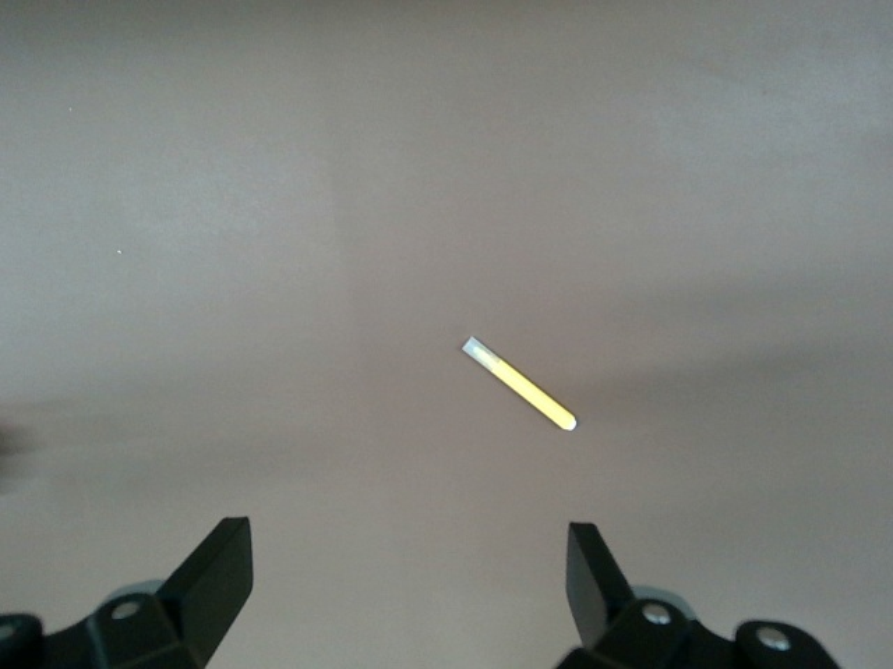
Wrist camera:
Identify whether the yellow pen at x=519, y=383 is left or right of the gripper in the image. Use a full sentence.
The yellow pen at x=519, y=383 is positioned to the gripper's right.

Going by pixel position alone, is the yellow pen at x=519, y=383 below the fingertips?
No.

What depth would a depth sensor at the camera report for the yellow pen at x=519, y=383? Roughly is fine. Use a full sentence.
Along the camera's viewing axis, the yellow pen at x=519, y=383 is 20 inches out.

